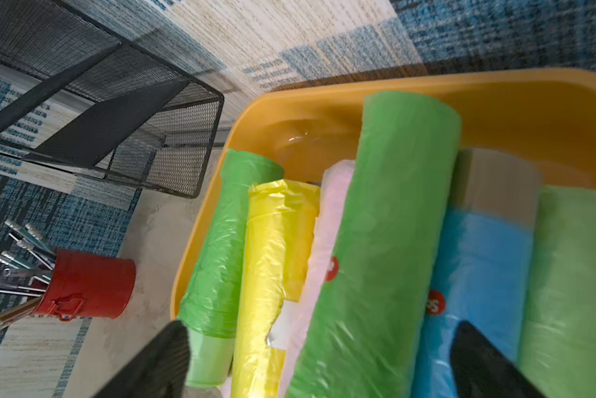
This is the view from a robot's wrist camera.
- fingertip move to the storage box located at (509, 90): Right by 118 millimetres; up by 37 millimetres; forward by 135 millimetres
